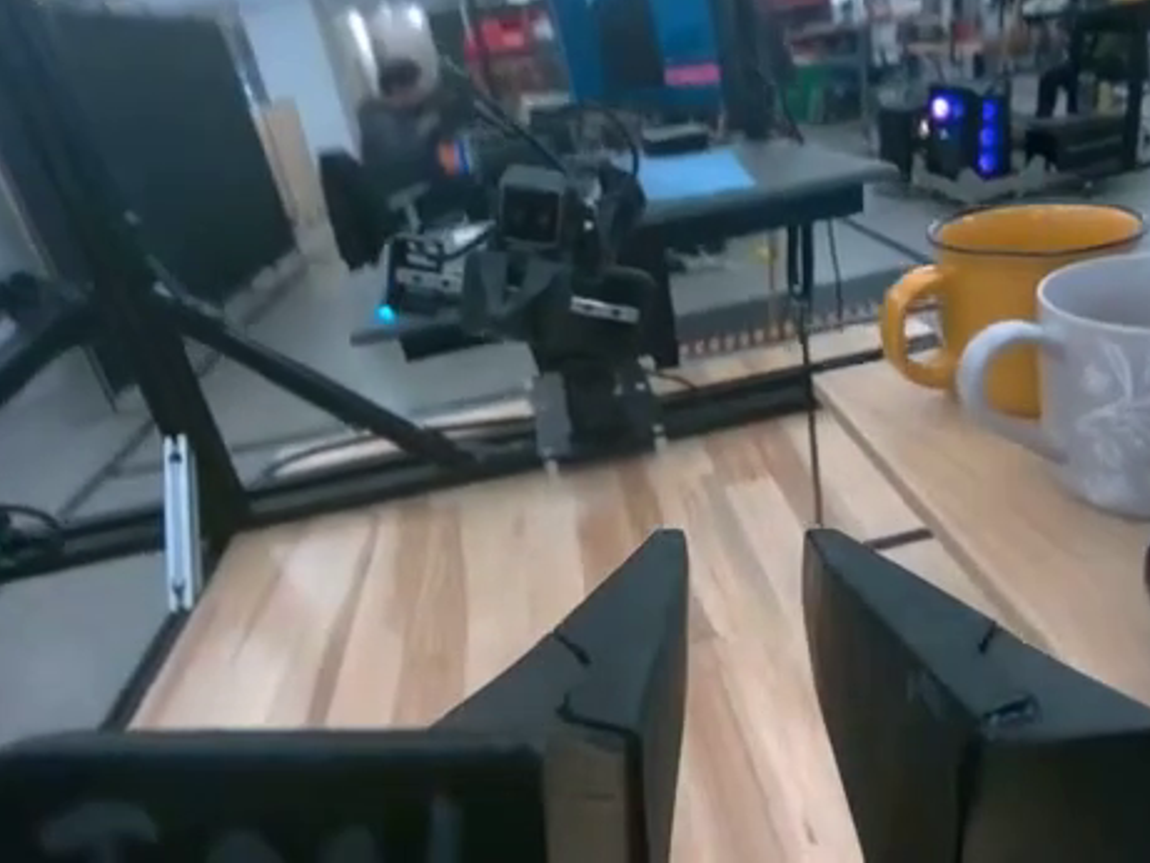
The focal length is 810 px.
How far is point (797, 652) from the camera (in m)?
0.516
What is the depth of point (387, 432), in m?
0.766
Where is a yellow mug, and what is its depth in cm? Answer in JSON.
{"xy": [989, 253], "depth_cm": 41.5}
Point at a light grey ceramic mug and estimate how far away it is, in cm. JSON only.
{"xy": [1138, 450], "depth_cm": 32.8}
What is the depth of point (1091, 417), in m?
0.336
